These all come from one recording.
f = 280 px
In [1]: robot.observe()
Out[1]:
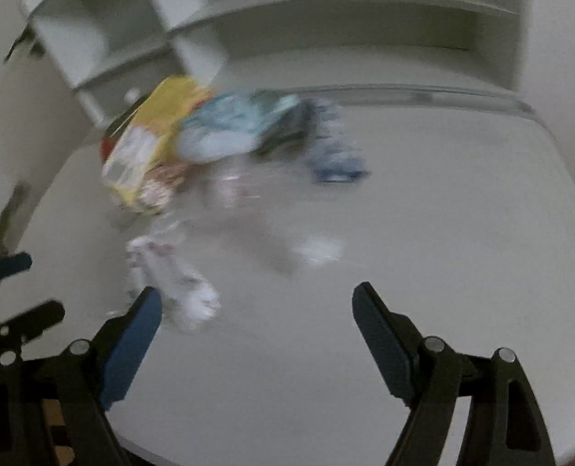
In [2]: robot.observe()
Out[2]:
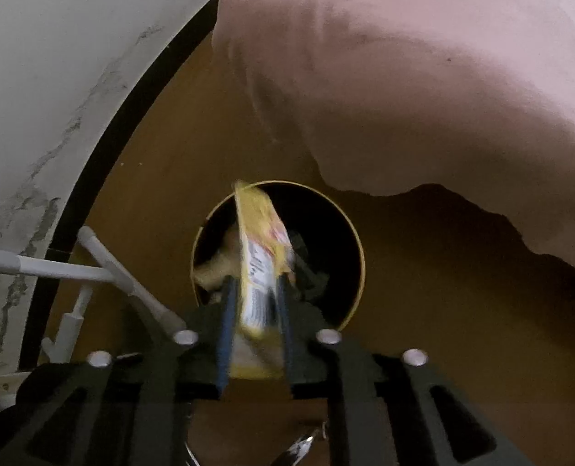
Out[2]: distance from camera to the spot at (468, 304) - 508 millimeters
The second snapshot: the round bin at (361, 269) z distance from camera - 346 millimeters
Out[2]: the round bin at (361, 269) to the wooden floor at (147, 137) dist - 756 millimeters
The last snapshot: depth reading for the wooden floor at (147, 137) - 767 millimeters
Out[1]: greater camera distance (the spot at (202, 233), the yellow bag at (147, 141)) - the spot at (202, 233)
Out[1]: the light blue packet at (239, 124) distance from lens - 209 millimeters
